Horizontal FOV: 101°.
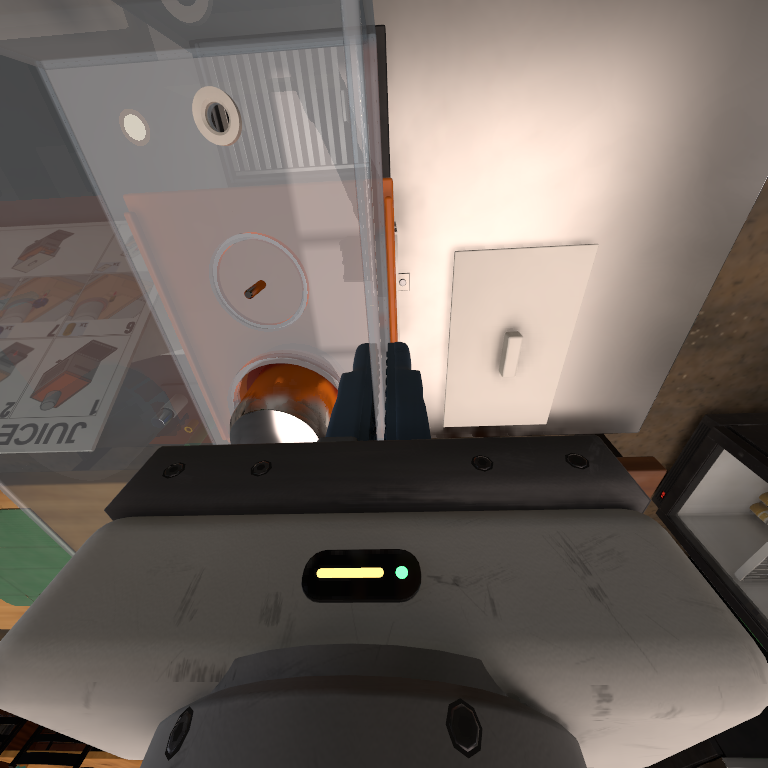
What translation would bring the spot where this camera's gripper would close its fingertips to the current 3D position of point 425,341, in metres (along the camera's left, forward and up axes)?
(-0.065, 0.328, 0.054)

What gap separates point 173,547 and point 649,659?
0.074 m

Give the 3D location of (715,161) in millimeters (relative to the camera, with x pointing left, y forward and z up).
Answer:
(-384, 363, 258)

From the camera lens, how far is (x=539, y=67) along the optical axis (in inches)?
12.72

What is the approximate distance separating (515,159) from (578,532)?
439 mm

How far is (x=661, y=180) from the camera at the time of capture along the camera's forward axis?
1.226 feet

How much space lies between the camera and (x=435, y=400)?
55.2cm

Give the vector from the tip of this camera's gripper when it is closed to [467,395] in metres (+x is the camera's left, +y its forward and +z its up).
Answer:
(-0.142, 0.367, -0.032)

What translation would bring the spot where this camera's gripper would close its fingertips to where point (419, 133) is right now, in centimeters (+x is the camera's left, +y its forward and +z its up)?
(-4.0, 19.0, 27.0)

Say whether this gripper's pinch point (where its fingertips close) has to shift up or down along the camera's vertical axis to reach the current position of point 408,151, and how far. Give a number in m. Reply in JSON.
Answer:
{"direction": "up", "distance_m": 0.256}

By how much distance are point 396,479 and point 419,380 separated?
0.205ft

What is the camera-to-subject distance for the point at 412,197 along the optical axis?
387mm

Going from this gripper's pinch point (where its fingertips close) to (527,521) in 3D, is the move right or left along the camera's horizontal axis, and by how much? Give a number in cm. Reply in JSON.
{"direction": "right", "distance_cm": 2.7}

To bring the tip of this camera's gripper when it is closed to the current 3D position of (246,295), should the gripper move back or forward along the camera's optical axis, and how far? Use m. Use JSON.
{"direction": "forward", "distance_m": 0.040}

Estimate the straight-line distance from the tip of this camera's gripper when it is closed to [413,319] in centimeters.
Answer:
32.3

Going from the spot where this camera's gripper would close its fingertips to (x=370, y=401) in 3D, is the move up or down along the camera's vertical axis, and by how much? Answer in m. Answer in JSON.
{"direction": "down", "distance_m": 0.019}

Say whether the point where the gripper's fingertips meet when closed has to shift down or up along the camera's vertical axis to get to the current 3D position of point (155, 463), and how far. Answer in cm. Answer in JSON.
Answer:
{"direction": "down", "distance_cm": 3.2}

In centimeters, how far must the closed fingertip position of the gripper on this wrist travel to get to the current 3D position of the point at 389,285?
10.9

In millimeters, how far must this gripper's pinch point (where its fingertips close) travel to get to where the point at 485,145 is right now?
345

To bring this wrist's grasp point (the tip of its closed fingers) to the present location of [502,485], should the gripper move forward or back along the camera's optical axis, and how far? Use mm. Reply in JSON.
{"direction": "back", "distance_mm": 99}
